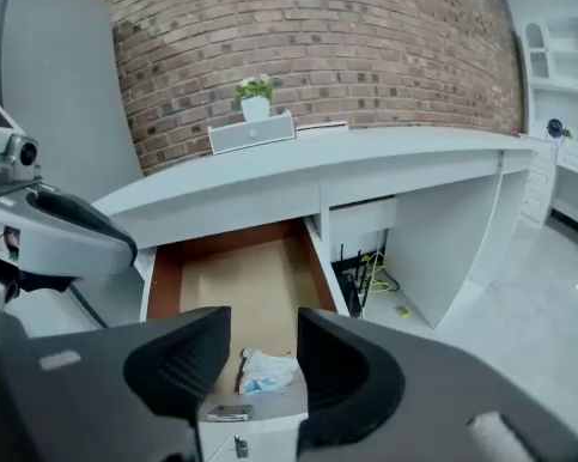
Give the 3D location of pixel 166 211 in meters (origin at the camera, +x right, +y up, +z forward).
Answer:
(-0.161, 0.025, 0.207)

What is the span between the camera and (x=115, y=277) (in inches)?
13.83

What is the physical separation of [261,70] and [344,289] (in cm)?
102.3

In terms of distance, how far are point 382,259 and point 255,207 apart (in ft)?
3.19

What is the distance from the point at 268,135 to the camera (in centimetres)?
47.8

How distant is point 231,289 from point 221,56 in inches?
31.38

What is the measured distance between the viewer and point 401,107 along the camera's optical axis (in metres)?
0.71

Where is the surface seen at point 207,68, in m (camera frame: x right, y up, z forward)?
(-0.291, 0.616, 0.492)

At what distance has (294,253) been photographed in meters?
0.38

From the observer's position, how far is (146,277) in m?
0.25

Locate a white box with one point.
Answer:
(253,132)

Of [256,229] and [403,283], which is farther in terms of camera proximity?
[403,283]

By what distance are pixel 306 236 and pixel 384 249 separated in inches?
33.18

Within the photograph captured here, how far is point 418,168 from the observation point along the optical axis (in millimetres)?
224

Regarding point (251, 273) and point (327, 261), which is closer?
point (327, 261)

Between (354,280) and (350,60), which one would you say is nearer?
(350,60)

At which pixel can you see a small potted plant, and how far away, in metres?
(255, 93), 0.446 metres

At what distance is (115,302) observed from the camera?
0.33m

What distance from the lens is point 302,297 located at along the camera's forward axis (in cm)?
32.2
